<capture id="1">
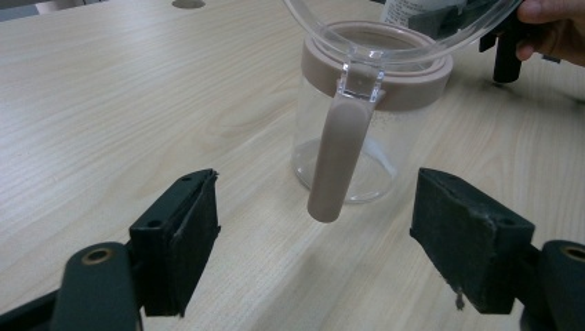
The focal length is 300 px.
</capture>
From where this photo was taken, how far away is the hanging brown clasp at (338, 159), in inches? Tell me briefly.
5.3 inches, roughly.

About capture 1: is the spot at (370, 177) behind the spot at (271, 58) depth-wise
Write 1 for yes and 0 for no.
0

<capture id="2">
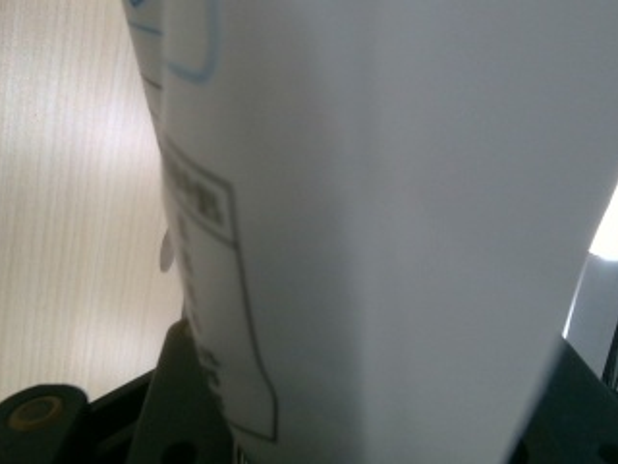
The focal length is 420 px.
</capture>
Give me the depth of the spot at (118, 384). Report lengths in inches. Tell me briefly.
Around 14.1 inches.

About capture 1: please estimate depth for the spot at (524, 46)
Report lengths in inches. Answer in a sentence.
The depth is 11.3 inches.

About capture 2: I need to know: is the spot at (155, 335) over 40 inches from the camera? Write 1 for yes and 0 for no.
0

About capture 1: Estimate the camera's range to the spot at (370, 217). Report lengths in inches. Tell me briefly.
7.7 inches or so.

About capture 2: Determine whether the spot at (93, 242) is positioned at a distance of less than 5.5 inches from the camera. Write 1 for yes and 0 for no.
0

